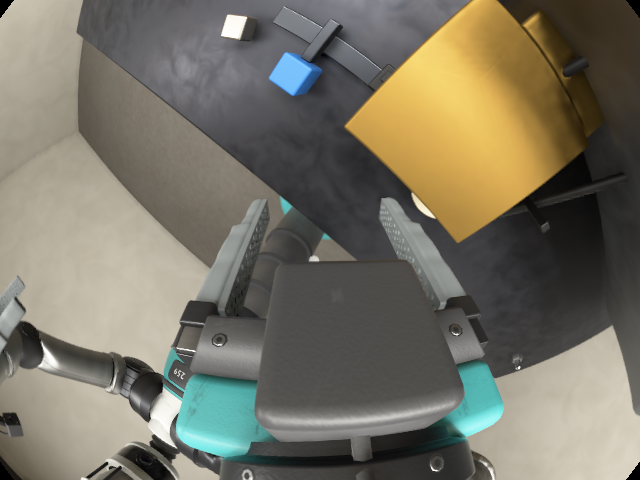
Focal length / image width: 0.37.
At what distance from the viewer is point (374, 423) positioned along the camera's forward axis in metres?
0.024

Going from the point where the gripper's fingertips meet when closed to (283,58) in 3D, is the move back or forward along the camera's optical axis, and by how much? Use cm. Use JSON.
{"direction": "forward", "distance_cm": 8.4}

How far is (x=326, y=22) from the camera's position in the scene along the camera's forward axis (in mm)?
237

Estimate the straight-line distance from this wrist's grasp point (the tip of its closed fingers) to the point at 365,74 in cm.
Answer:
24.0

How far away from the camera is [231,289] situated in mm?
88

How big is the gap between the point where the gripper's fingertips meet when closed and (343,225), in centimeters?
29.3

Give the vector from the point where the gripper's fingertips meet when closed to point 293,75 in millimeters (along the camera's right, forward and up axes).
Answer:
(-40, 97, 201)

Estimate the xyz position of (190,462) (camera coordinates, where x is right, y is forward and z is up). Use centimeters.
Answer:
(-113.0, 114.9, -194.1)

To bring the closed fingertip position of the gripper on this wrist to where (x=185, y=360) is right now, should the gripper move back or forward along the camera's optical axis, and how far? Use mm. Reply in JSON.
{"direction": "back", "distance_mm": 104}

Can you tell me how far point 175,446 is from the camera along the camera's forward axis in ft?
0.822

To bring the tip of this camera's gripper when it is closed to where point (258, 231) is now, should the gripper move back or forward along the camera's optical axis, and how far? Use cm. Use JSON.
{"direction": "back", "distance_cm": 3.2}

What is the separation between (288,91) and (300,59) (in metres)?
0.051

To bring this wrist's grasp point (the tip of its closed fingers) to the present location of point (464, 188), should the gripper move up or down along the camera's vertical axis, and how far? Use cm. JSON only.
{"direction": "up", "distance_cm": 2.2}

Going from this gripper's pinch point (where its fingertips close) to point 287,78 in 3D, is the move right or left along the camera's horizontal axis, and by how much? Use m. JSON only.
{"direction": "left", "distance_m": 0.048}

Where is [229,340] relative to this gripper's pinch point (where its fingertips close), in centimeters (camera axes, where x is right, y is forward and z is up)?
(-2.8, -11.1, -5.0)

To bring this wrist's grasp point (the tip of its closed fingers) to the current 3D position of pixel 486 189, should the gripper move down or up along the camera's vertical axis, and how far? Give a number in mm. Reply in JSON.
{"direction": "up", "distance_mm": 22}

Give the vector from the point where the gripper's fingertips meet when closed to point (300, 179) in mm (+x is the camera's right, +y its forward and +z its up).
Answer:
(-40, 257, 89)

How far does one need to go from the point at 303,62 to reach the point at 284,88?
4.7cm

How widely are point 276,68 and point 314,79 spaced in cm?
6.0

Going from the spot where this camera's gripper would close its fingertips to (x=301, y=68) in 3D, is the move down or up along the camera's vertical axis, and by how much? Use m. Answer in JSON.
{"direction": "up", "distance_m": 0.206}
